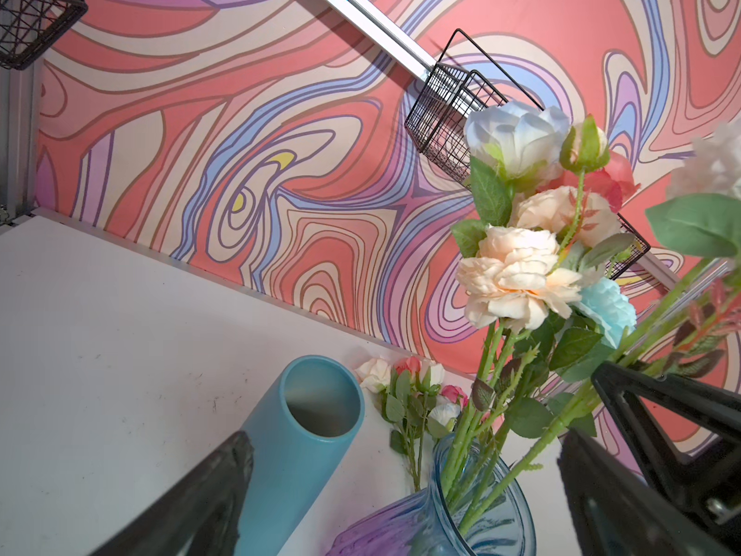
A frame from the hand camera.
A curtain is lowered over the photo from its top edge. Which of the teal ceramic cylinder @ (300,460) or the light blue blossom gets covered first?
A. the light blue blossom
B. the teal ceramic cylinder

A

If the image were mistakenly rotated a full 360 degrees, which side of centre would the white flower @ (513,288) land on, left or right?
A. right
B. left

A

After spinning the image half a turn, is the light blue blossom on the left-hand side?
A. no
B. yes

B

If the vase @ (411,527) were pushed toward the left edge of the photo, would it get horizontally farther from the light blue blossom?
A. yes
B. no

A

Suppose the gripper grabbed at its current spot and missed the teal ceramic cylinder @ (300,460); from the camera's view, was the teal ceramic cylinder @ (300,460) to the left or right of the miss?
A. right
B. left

B

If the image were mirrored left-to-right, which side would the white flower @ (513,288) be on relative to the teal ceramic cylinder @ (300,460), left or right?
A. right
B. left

B

